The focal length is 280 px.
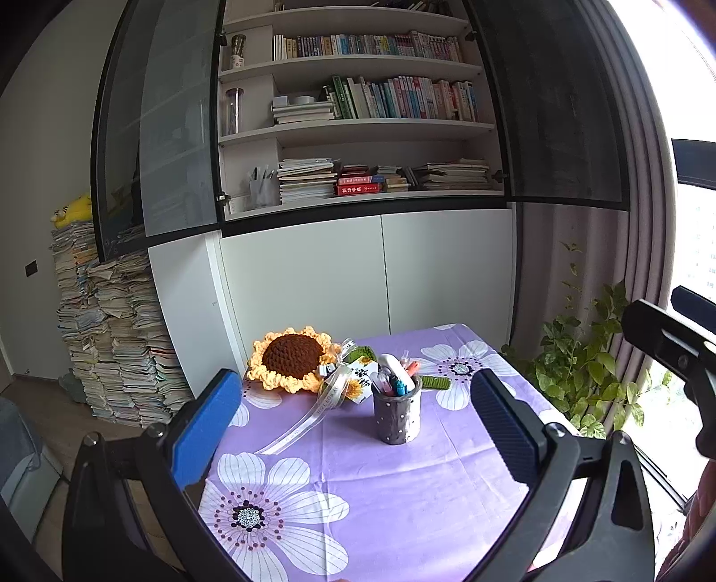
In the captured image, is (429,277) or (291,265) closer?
(291,265)

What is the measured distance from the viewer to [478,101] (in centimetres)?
86.2

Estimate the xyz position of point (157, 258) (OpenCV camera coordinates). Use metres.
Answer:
(-0.641, -0.107, 0.697)

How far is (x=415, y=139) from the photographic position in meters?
1.043

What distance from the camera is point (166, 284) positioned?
726mm

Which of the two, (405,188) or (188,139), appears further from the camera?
(405,188)

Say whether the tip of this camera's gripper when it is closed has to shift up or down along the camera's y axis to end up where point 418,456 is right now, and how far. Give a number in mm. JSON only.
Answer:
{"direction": "down", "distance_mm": 203}

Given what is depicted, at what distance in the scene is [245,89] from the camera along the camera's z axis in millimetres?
707

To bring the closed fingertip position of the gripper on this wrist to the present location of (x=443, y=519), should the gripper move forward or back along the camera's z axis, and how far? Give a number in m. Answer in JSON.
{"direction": "forward", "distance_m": 0.102}

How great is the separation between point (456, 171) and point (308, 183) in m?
0.564

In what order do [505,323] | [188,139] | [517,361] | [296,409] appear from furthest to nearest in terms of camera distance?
1. [505,323]
2. [517,361]
3. [188,139]
4. [296,409]

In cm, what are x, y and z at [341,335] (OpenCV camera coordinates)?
(-6.2, 14.8, 93.2)

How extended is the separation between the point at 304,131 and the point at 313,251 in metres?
0.416

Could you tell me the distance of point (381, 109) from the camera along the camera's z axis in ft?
2.845

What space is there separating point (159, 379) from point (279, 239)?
81.7 centimetres

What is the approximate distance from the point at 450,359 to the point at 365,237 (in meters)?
0.456

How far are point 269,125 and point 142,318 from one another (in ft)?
2.797

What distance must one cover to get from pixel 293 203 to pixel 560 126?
887mm

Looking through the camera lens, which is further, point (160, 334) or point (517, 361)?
point (160, 334)

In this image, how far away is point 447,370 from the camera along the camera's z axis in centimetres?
54.3

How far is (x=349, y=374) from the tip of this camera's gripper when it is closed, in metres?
0.377

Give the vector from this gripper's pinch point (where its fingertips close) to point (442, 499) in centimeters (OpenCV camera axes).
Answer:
(10.6, 22.6, 13.2)

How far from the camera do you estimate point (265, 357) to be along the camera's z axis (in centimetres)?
54.9

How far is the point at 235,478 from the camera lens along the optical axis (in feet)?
1.006

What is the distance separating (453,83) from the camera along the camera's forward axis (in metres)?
0.878

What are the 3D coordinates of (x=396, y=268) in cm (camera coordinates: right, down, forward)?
(12.2, -7.9, 89.2)

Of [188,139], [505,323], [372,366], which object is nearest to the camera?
[372,366]
